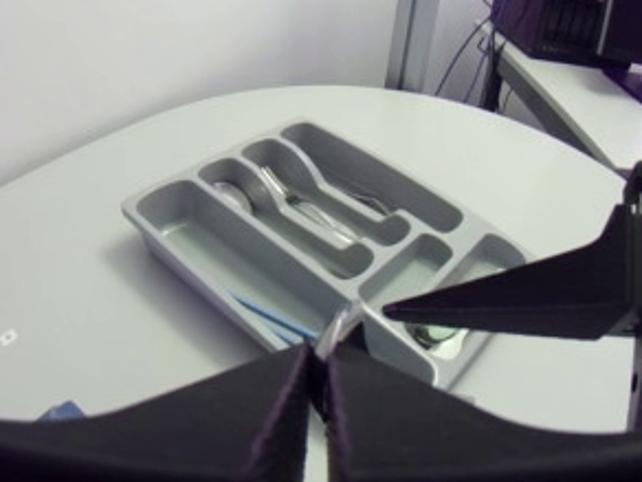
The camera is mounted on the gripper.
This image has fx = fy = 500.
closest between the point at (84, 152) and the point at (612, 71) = the point at (84, 152)
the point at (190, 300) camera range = 47.8 centimetres
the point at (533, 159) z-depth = 73.6 centimetres
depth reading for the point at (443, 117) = 81.5 centimetres
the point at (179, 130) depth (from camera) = 71.8 centimetres
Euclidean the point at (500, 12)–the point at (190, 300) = 115.6 centimetres
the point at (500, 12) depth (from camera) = 118.7 centimetres
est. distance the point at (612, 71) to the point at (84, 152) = 126.9 centimetres
